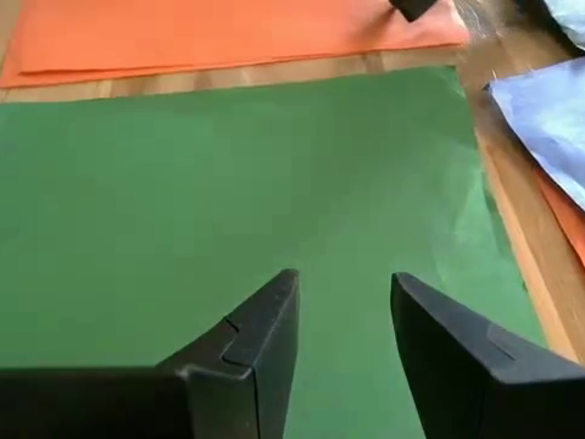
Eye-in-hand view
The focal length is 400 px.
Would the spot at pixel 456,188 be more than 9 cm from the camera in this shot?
Yep.
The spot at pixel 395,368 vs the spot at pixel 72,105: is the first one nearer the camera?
Yep.
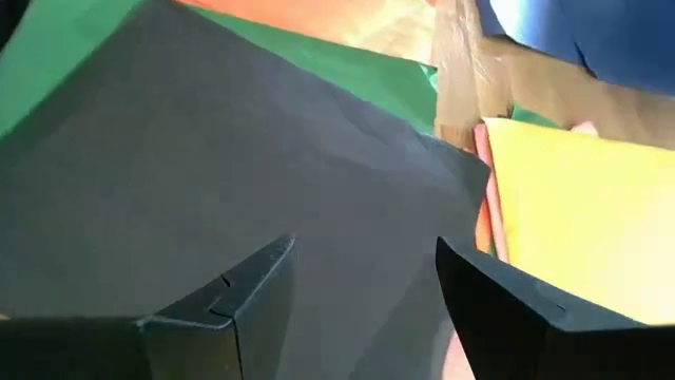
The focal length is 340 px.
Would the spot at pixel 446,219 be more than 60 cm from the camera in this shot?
Nope.
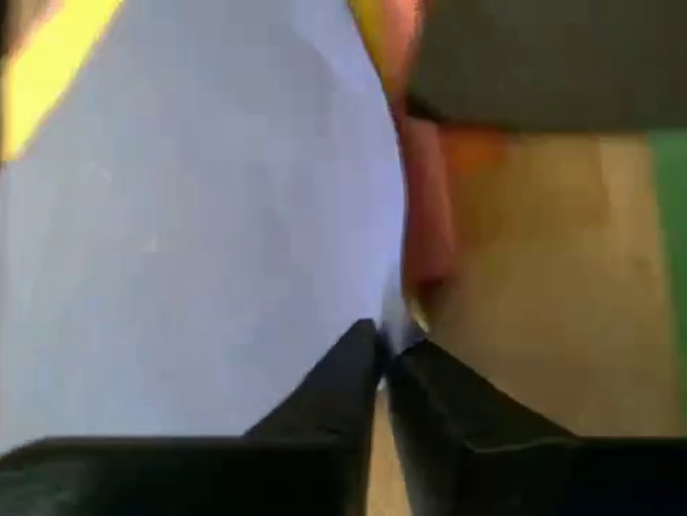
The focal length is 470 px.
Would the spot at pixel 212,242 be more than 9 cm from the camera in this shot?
Yep.
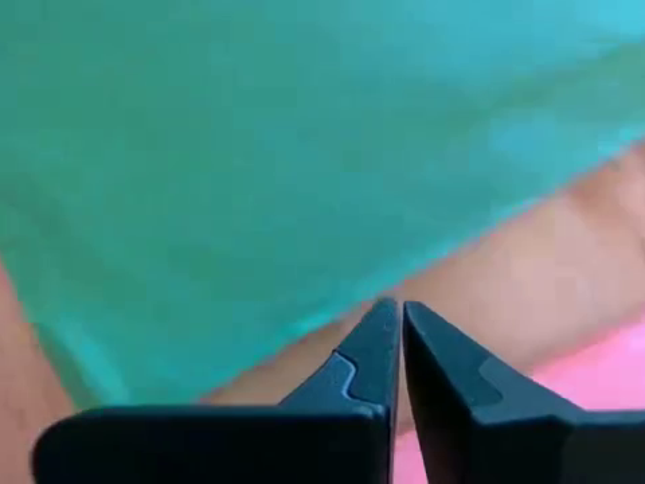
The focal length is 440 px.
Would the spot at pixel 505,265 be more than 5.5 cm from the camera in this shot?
Yep.
